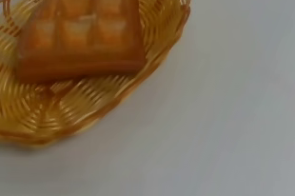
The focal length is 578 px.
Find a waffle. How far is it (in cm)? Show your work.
Position in the image: (81, 25)
Edges: (22, 27), (140, 18)
Apparent span = sqrt((140 - 22)^2 + (27 - 18)^2) = 118 px
Actual span ≈ 7.6 cm
Distance from the camera = focal length * actual span / apparent span = 578 * 7.6 / 118 = 37.2 cm
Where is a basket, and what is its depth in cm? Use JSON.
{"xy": [0, 102], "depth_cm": 37.8}
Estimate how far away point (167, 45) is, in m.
0.372
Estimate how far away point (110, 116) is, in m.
0.380
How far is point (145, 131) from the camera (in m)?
0.375
